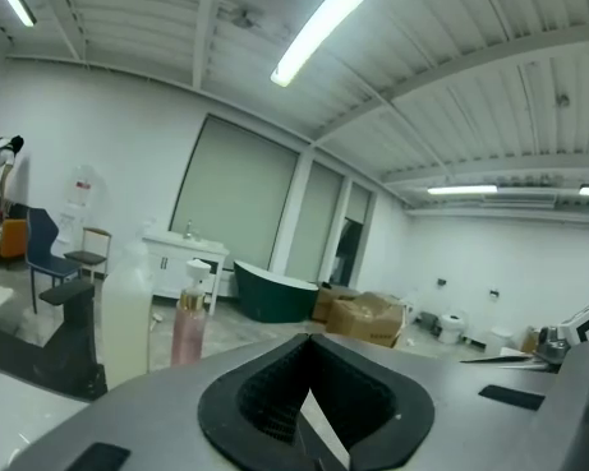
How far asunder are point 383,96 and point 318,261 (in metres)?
2.724

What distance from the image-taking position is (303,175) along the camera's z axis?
125.08 inches

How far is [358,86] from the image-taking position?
182.1cm

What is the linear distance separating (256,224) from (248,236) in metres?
0.232

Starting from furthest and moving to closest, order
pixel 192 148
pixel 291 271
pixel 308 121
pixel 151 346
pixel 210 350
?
pixel 291 271 > pixel 308 121 > pixel 192 148 > pixel 210 350 > pixel 151 346

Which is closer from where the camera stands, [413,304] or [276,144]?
[276,144]

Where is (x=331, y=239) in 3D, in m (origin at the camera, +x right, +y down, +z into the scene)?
(0.684, 0.070, 3.533)

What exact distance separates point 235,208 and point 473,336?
4.856 m

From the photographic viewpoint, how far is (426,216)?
4.221 m

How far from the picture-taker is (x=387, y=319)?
2.092 m

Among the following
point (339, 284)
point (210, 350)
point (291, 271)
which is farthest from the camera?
point (339, 284)

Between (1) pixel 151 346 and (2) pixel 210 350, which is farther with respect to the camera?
(2) pixel 210 350

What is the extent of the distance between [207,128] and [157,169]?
36.42 inches

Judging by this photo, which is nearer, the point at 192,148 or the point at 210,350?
the point at 210,350

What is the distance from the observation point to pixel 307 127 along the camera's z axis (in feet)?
9.449

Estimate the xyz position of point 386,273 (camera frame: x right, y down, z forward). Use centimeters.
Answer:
(212.3, 88.5, 415.5)

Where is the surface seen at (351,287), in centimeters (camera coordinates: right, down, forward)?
(119.0, 109.0, 383.5)

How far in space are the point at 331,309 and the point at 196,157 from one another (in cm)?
285.5

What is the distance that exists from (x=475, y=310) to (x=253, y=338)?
4.020 meters

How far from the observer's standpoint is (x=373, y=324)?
2.057 meters

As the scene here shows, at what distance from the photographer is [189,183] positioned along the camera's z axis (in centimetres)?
249.3

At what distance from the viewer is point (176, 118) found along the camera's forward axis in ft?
7.371

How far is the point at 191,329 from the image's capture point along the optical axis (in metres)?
0.245
